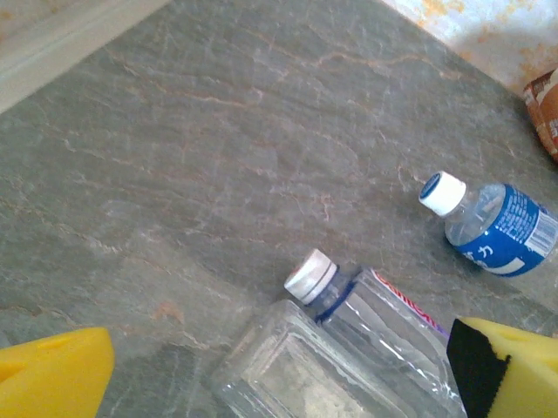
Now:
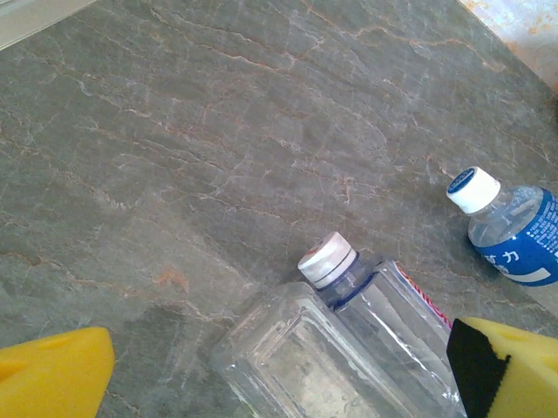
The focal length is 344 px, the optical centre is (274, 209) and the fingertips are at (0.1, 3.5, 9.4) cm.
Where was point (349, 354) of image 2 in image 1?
[336, 362]
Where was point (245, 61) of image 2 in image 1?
[216, 101]
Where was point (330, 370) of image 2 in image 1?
[323, 380]
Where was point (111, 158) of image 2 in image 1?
[99, 207]
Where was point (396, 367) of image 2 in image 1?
[388, 370]
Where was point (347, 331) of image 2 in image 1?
[335, 341]
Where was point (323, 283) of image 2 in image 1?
[309, 298]
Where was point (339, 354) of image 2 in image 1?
[328, 363]
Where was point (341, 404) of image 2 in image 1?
[334, 410]
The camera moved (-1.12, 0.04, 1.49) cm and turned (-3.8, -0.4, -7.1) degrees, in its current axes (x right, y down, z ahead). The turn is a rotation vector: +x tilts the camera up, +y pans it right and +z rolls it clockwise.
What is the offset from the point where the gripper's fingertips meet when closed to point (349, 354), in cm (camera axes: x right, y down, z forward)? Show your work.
Match in image 1: (336, 362)
Lens distortion: small
With the camera's turn undone = (336, 362) rotated by (3.8, 0.4, 7.1) degrees = (319, 342)
Parallax in x = 319 - 349 = -30 px
Pixels from centre = 319 - 274 = 45 px
Depth = (focal length * move right - pixels from centre * move ahead) / parallax = (344 * (-1.12) - 45 * 1.49) / (-30) = (-385.28 - 67.05) / (-30) = -452.33 / (-30) = 15.1 cm
Right of the camera = (x - centre x) * depth / focal length = (349 - 274) * 15.1 / 344 = 3.3 cm
Down from the camera = (y - centre y) * depth / focal length = (354 - 209) * 15.1 / 344 = 6.4 cm
Offset = (right, down, depth) - fingertips = (3.3, 6.4, 15.1) - (0.1, 3.5, 9.4) = (3.2, 2.9, 5.7) cm
Would closing now pinch that exact spot? no
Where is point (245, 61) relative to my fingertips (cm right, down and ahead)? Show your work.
Match in image 1: (216, 101)
Lens distortion: small
With the camera's turn undone = (216, 101) rotated by (3.8, 0.4, 7.1) degrees = (233, 69)
Parallax in x = 233 - 245 = -12 px
Pixels from centre = 233 - 274 = -41 px
Depth = (focal length * move right - pixels from centre * move ahead) / parallax = (344 * (-1.12) - (-41) * 1.49) / (-12) = (-385.28 - (-61.09)) / (-12) = -324.19 / (-12) = 27.0 cm
Right of the camera = (x - centre x) * depth / focal length = (245 - 274) * 27.0 / 344 = -2.3 cm
Down from the camera = (y - centre y) * depth / focal length = (61 - 209) * 27.0 / 344 = -11.6 cm
Offset = (right, down, depth) - fingertips = (-2.3, -11.6, 27.0) - (0.1, 3.5, 9.4) = (-2.4, -15.1, 17.6) cm
Would closing now pinch that exact spot? no
